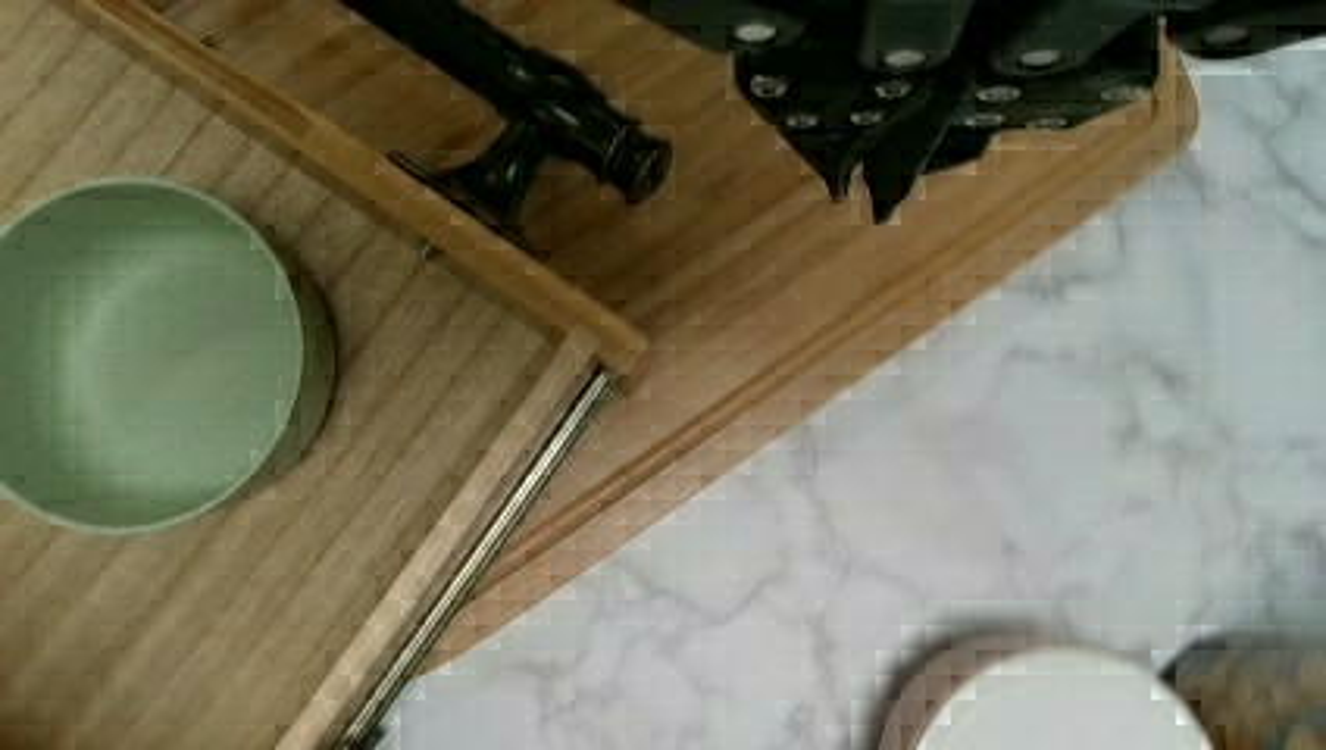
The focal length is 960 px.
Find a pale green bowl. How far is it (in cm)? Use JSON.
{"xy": [167, 351], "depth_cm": 36.4}
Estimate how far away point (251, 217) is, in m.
0.373
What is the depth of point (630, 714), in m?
0.387
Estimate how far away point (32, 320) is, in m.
0.344
